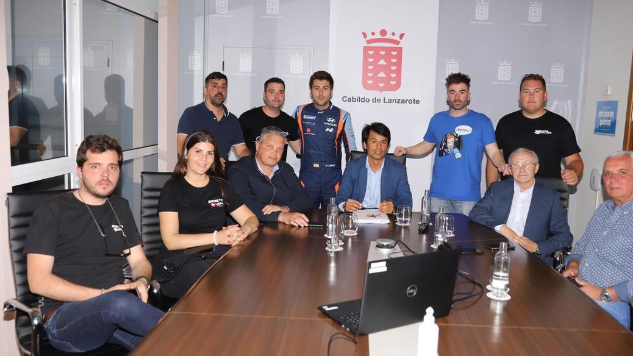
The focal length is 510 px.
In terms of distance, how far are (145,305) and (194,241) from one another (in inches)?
31.1

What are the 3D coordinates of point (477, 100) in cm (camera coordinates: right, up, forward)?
(179, 87, 568)

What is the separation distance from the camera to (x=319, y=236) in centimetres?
297

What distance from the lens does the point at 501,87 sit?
18.4 feet

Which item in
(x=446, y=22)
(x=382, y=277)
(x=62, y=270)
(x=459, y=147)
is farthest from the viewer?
(x=446, y=22)

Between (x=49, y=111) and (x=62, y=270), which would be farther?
(x=49, y=111)

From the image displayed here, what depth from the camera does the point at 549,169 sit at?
4346 millimetres

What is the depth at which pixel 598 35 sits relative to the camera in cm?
527

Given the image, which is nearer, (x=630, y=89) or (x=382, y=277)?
(x=382, y=277)

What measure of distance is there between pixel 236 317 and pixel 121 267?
3.92ft

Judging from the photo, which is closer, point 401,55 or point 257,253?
point 257,253

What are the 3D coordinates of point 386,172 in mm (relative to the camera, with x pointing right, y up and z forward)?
(548, 41, 4024)

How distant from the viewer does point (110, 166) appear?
2619 mm

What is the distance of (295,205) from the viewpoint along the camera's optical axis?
3.70m

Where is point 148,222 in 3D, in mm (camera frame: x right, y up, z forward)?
(-1112, -297, 3451)

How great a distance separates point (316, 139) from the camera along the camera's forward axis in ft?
15.5

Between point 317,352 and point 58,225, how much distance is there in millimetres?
1547

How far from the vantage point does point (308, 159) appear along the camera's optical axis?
4745mm

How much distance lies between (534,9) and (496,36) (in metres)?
0.49

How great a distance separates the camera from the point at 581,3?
17.9 feet

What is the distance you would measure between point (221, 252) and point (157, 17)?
3.50 metres

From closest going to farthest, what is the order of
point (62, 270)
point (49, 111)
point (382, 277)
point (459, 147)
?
point (382, 277), point (62, 270), point (49, 111), point (459, 147)

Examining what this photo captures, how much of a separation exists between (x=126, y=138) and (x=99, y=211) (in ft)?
8.48
